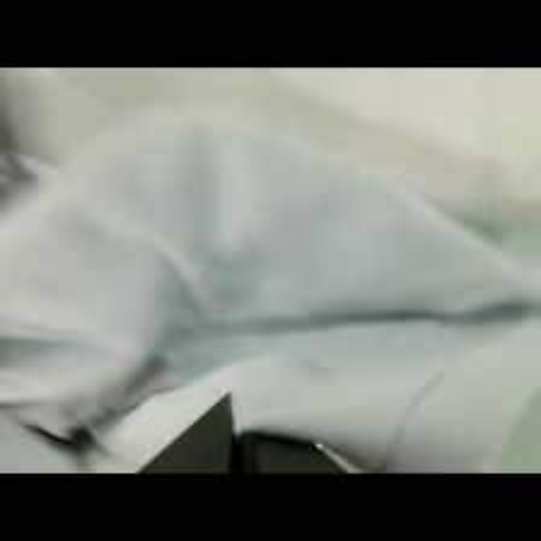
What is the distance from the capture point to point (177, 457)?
0.454 feet

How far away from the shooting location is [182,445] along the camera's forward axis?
0.482 ft
